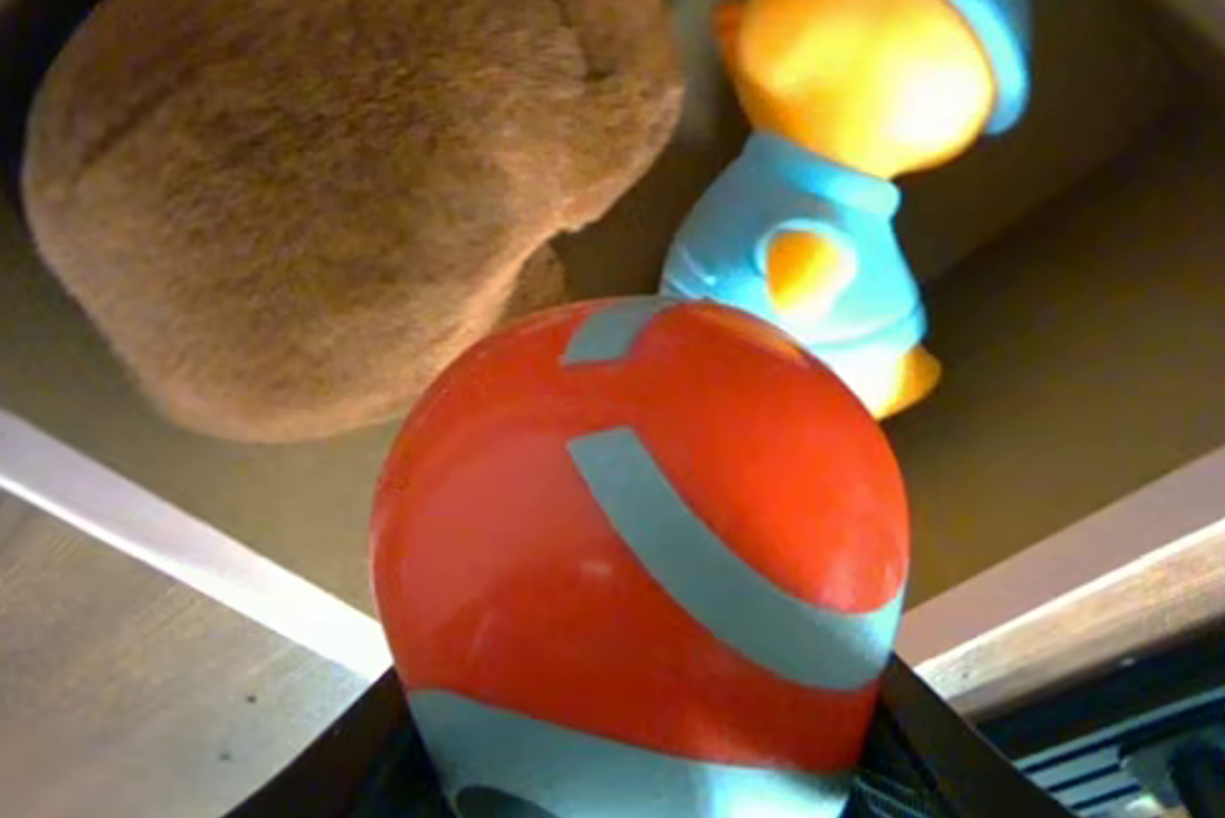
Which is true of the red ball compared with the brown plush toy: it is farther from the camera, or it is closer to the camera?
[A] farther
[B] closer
B
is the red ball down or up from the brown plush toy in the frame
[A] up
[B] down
B
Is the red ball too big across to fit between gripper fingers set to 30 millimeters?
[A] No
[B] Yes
B
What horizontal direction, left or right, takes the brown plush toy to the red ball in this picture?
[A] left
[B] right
B
